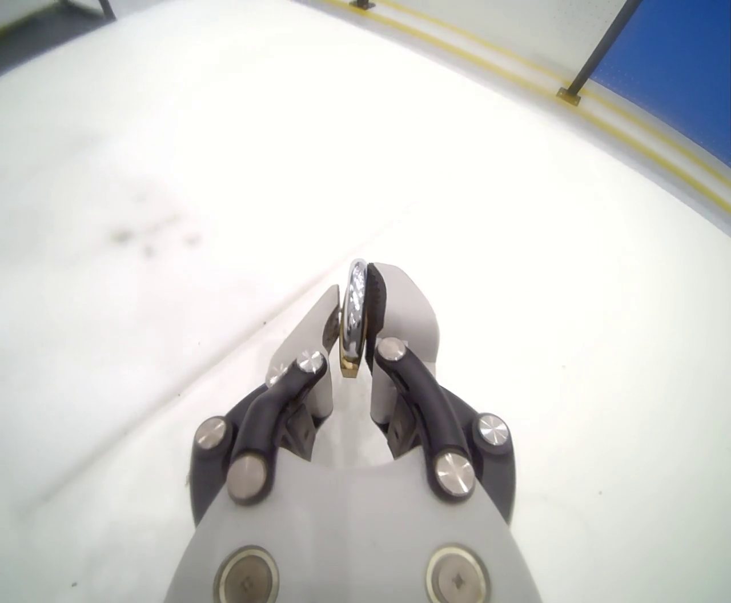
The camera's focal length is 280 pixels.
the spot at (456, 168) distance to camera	24 cm
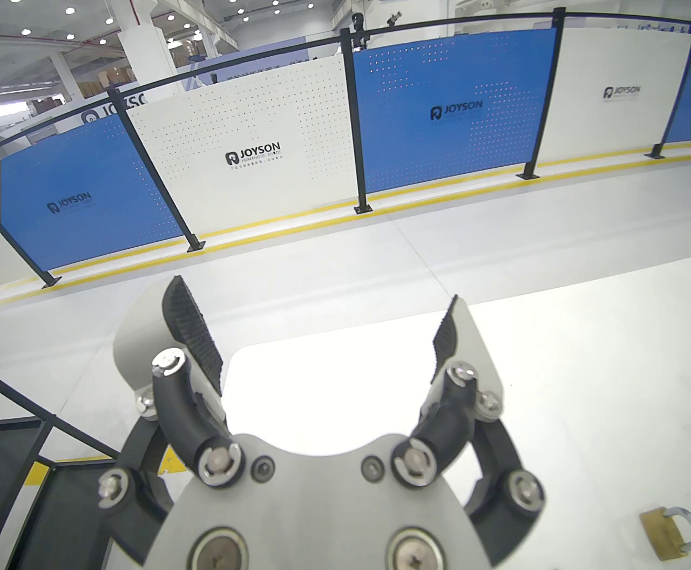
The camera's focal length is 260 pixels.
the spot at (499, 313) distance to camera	43 cm
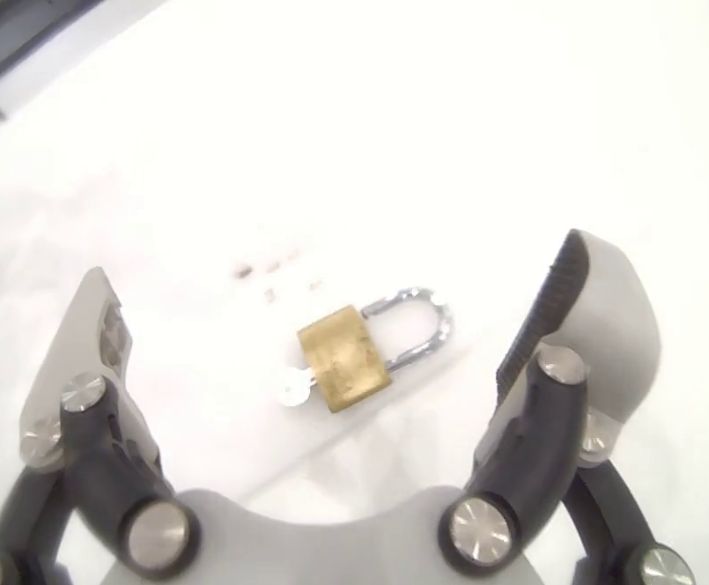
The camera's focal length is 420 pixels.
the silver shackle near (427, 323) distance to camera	23 cm
